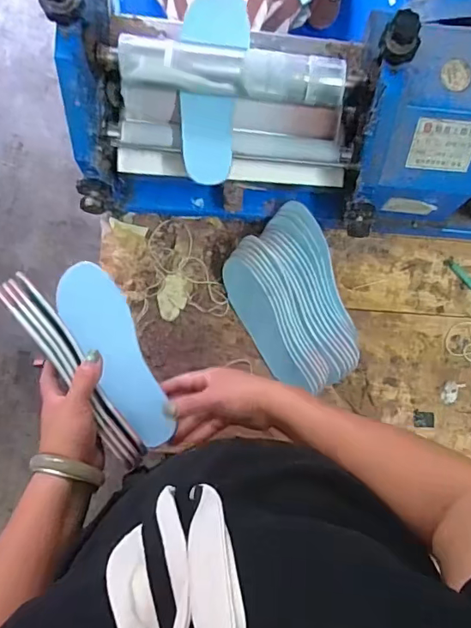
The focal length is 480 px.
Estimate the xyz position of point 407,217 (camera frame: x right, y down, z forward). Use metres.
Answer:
(0.258, -0.140, 0.723)

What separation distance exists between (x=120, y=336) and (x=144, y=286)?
0.617 feet

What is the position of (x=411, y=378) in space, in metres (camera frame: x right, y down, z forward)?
(0.274, 0.102, 0.725)

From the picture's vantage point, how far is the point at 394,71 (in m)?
0.548

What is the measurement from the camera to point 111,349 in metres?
0.567

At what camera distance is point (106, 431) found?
1.635ft

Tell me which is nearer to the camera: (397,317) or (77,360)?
(77,360)

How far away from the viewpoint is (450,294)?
0.748 meters

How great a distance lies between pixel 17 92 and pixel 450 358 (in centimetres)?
145.9

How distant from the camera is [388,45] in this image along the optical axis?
21.12 inches

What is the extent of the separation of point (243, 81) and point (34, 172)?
42.31 inches

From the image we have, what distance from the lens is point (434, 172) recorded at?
624 millimetres

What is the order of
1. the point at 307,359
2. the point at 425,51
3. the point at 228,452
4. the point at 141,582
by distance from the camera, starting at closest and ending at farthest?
the point at 141,582 < the point at 228,452 < the point at 425,51 < the point at 307,359

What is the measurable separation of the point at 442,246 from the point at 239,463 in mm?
561

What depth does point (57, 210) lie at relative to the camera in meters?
1.461

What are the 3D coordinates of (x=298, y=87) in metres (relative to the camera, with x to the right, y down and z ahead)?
(0.076, -0.260, 0.602)

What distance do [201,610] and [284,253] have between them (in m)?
0.548

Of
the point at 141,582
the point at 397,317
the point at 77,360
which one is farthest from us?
the point at 397,317

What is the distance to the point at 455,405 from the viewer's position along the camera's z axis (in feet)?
2.365

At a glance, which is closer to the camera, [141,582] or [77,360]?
[141,582]

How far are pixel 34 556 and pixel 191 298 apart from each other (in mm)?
424

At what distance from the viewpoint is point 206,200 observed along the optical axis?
0.729 m

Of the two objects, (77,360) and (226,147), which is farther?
(226,147)
